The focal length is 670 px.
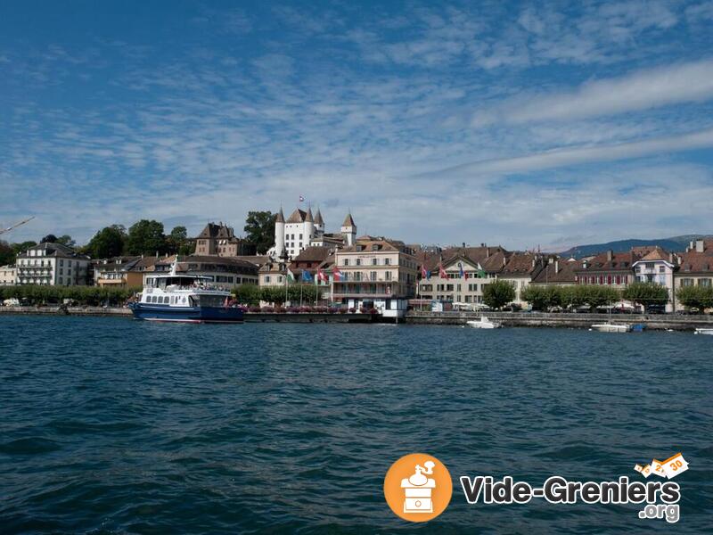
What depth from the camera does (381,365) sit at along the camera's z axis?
2903cm

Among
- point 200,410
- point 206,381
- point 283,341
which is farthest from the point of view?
point 283,341

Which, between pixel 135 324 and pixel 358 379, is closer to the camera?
pixel 358 379

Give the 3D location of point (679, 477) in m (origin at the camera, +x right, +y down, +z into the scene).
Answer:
(5.65, 3.67, 11.80)

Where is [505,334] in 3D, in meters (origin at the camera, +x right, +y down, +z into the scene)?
(12.72, 5.73, 57.47)

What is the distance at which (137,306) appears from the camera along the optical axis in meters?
73.1

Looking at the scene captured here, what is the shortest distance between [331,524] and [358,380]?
14278mm

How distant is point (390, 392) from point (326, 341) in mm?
23948

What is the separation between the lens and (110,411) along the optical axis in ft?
55.0

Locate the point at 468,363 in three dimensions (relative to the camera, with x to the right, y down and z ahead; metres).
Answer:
(5.07, 4.34, 30.55)

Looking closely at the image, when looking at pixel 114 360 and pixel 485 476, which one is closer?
pixel 485 476

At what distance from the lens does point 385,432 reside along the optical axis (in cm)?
1482

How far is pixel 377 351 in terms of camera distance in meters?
36.8

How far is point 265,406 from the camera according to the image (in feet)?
58.8

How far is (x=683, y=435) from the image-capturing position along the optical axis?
587 inches

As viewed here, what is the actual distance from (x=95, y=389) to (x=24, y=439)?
6.83 m

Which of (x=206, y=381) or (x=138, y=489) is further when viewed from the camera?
(x=206, y=381)

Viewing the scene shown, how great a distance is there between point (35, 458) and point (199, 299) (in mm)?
59189

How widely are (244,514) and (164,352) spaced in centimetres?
2535

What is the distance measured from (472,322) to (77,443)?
202ft

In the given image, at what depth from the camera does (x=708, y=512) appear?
1013cm

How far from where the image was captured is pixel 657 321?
6938cm

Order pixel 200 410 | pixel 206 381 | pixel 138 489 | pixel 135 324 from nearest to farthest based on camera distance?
pixel 138 489 → pixel 200 410 → pixel 206 381 → pixel 135 324
